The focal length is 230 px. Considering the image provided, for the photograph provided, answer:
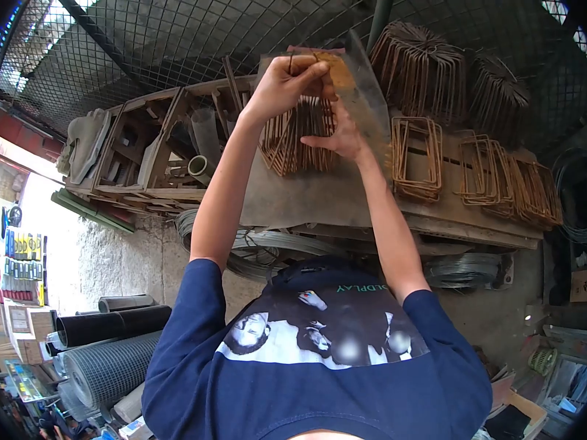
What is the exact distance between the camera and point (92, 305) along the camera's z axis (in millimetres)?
1739

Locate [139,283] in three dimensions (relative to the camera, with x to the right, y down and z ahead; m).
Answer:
(-1.396, 0.583, 1.638)

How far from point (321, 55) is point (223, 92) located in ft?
1.862

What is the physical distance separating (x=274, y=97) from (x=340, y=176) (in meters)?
0.289

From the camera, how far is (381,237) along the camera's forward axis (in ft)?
1.266

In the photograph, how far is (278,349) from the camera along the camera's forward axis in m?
0.213

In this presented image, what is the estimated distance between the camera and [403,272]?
34.5cm

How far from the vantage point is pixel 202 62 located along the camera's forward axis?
89.4 centimetres

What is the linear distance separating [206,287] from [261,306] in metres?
0.085

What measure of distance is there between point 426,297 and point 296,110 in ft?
1.163

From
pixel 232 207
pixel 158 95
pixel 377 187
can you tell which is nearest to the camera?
pixel 232 207

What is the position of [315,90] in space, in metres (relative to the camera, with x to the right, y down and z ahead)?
(0.032, -0.184, 0.283)

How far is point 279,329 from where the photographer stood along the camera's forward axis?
0.250 m

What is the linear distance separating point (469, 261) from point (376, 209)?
0.634m

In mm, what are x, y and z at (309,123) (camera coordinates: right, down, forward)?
(26, -160, 352)

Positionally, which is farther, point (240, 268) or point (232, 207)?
point (240, 268)

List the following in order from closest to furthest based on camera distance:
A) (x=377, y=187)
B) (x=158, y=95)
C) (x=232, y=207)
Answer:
(x=232, y=207) → (x=377, y=187) → (x=158, y=95)

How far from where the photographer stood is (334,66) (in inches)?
23.61

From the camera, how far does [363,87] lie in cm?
54.9

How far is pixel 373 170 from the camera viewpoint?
14.74 inches

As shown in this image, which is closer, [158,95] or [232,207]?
[232,207]

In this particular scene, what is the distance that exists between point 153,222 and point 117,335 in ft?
3.443
